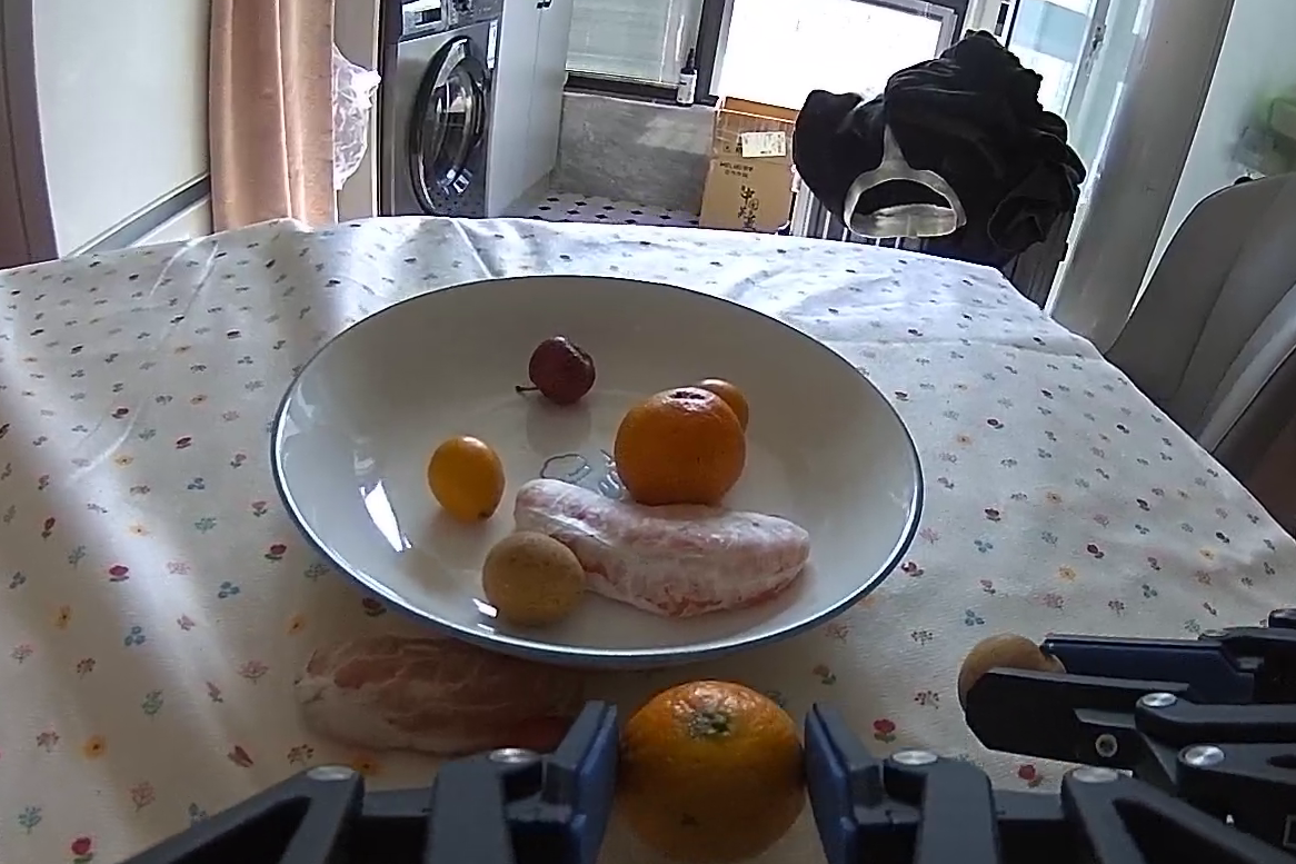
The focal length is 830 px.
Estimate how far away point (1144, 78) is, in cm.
101.2
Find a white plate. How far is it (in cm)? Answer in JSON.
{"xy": [342, 405], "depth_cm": 25.4}
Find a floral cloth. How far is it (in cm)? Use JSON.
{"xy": [1058, 495], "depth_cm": 33.2}
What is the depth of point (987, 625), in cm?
26.5
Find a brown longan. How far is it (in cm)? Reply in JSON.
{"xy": [998, 657], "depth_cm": 18.3}
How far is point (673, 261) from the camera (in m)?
0.460
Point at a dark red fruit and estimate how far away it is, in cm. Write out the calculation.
Pixel: (561, 368)
Opposite edges: (529, 358), (593, 385)
Apparent span = √((593 − 529)² + (385 − 358)²) = 69 px
True span ≈ 2.7 cm
Distance from the camera = focal length × true span / apparent span = 830 × 2.7 / 69 = 32.5 cm
